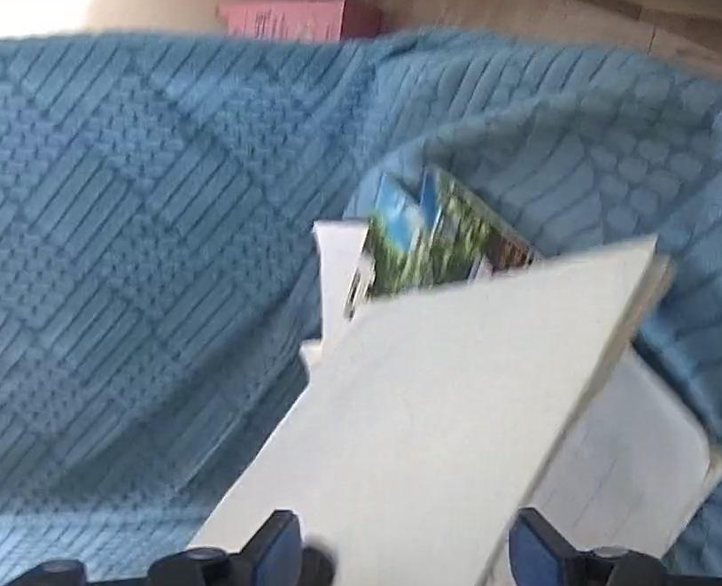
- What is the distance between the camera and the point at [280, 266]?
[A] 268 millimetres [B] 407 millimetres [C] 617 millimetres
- B
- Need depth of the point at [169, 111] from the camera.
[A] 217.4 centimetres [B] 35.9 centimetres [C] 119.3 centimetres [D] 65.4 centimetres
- B
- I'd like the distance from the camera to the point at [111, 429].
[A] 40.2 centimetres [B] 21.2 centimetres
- A
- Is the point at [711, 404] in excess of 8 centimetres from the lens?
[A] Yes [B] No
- A
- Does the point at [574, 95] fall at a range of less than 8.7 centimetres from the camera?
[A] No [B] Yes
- A
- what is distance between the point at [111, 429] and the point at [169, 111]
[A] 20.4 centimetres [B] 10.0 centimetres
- A
